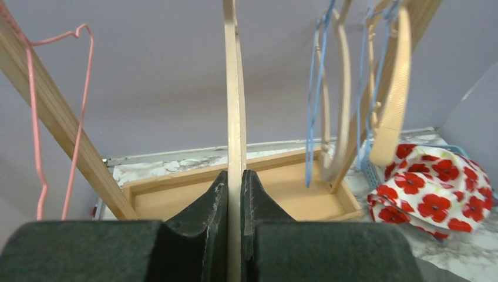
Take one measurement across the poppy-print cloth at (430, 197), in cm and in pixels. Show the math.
True span ≈ 20.0 cm
Endpoints: (422, 230), (444, 149)
Span in pixels = √((444 - 422)² + (230 - 149)²) = 84 px
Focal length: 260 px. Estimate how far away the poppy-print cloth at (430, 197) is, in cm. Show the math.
Distance from the camera = focal length × true span / span in pixels = 260 × 20.0 / 84 = 61.9 cm
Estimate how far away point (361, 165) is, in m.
0.788
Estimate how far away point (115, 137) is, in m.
0.718
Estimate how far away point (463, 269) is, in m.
0.601
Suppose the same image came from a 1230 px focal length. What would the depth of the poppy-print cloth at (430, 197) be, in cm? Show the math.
Distance from the camera = focal length × true span / span in pixels = 1230 × 20.0 / 84 = 292.9 cm
